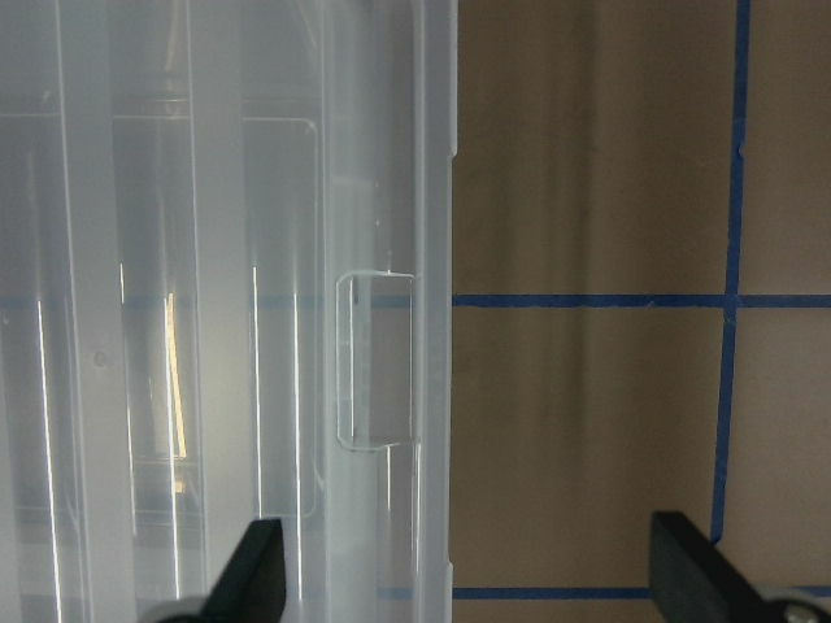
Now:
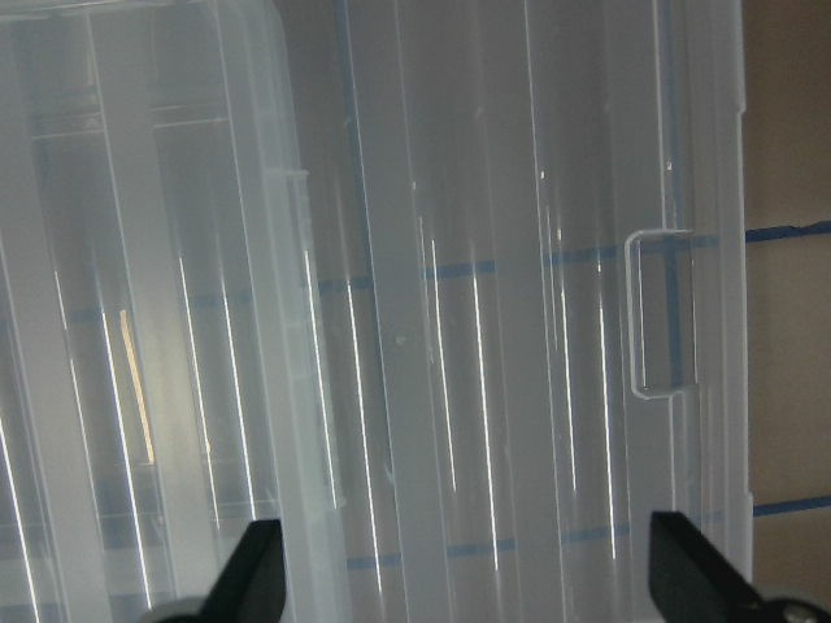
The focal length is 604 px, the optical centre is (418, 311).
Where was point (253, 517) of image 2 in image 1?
[294, 531]
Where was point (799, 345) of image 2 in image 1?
out of view
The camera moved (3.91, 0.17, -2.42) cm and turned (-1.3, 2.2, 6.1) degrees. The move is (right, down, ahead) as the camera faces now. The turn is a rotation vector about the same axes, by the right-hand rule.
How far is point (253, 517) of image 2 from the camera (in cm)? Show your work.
In image 1: (294, 531)
Lens distortion: small
With the camera's turn undone = (294, 531) rotated by (1.3, -2.2, -6.1) degrees = (294, 530)
Parallax in x = 294 − 253 = 41 px
Pixels from centre = 294 − 418 = -124 px
Depth = (focal length × move right − pixels from centre × move ahead) / parallax = (604 × 3.91 − (-124) × (-2.42)) / 41 = (2361.64 − 300.08) / 41 = 2061.56 / 41 = 50.3 cm
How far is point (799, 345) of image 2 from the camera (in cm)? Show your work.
In image 1: out of view, so can't triangulate
Depth ≈ 50.6 cm
